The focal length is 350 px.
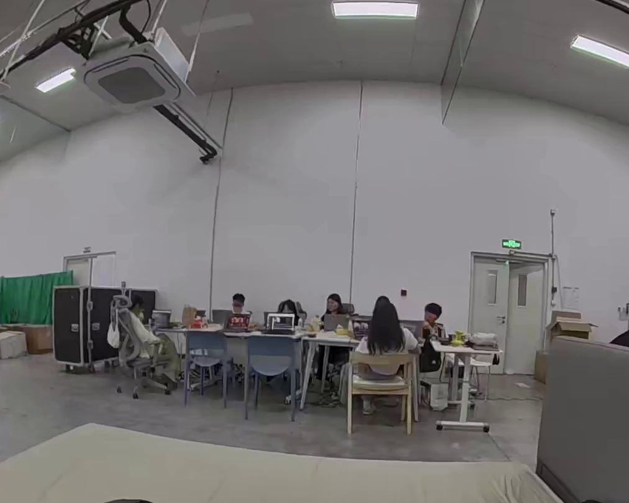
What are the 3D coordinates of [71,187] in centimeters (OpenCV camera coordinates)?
(-601.9, -192.9, 765.6)

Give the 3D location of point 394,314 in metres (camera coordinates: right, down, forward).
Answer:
(0.642, 0.496, 2.771)

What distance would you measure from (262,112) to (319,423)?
19.681ft

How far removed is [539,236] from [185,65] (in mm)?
6130

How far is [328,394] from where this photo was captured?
13.206ft

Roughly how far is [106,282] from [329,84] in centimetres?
611.7

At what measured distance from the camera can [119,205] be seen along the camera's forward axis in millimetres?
7248

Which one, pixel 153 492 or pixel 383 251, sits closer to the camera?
pixel 153 492

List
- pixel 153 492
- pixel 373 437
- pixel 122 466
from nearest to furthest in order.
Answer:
pixel 153 492 → pixel 122 466 → pixel 373 437

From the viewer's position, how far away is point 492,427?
2.752 m

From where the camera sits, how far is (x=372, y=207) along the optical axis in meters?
6.246

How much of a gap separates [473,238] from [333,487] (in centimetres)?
572.8

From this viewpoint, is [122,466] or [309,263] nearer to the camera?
[122,466]

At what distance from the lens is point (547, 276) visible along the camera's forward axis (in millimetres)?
5552

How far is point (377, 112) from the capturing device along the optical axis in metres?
6.539

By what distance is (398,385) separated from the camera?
279.5 cm

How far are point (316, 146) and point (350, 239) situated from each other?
75.78 inches

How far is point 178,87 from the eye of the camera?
3569mm

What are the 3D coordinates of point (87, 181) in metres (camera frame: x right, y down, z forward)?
(-5.452, -1.961, 7.563)

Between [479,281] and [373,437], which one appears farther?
[479,281]

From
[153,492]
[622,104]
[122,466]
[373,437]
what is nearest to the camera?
[153,492]

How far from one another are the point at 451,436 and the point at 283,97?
667.7cm

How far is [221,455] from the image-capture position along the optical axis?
3.875 feet
